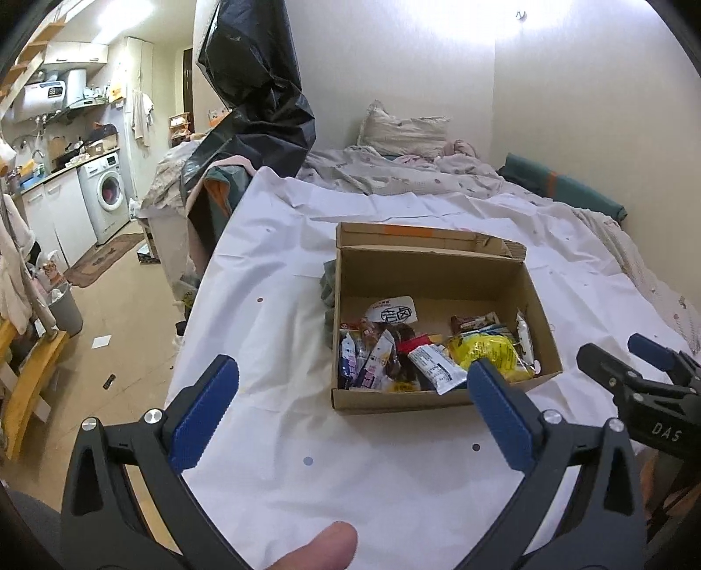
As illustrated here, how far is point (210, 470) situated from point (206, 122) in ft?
5.643

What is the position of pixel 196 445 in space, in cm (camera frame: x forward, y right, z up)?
(6.5, -5.1, -5.4)

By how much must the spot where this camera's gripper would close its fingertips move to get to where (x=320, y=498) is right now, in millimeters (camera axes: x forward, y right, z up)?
(78, -32, -187)

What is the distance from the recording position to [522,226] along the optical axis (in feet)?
2.480

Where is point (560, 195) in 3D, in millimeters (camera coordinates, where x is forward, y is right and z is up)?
(1040, 1077, 441)

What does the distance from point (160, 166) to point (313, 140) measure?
546mm

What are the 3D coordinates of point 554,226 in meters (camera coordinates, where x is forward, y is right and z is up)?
(0.722, 0.690, 0.185)

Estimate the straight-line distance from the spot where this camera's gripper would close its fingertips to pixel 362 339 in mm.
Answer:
210

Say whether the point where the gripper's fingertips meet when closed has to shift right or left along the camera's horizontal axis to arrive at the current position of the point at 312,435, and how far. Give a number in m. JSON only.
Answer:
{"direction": "left", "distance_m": 0.045}

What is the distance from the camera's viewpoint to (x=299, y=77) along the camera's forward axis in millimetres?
880

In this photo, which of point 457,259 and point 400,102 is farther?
point 400,102

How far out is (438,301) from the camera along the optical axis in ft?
1.393

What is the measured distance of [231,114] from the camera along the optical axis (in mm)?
773

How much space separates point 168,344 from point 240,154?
852mm

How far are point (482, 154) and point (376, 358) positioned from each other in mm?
1954

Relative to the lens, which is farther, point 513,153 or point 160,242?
point 513,153

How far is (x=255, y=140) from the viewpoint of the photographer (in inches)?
27.06

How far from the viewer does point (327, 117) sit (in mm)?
1442

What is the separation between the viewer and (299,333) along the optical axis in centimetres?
40.2

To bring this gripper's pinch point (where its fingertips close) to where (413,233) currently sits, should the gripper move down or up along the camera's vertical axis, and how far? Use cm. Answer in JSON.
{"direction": "up", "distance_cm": 12.8}

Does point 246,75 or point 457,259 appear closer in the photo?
point 457,259

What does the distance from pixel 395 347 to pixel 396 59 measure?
5.823 feet

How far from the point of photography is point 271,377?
0.336 m

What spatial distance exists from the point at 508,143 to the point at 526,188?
516 millimetres

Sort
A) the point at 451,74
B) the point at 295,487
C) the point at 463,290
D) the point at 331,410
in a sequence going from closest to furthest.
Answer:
the point at 295,487, the point at 331,410, the point at 463,290, the point at 451,74

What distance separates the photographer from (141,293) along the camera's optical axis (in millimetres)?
1203

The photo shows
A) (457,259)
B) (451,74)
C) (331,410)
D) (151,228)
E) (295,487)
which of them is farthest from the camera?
(451,74)
